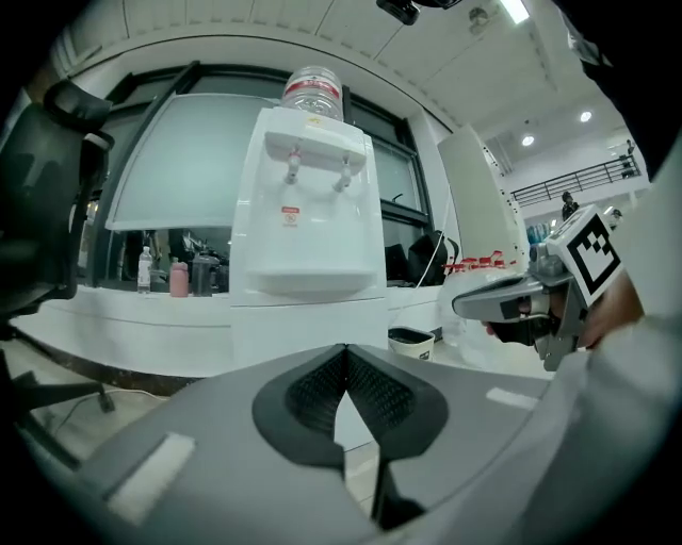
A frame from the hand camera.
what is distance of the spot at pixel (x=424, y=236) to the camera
About 43.3 in.
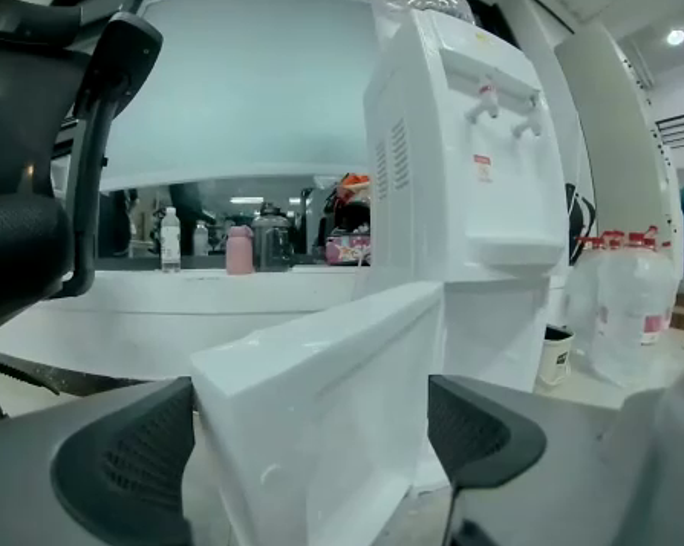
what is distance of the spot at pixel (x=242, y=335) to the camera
About 20.9 in.
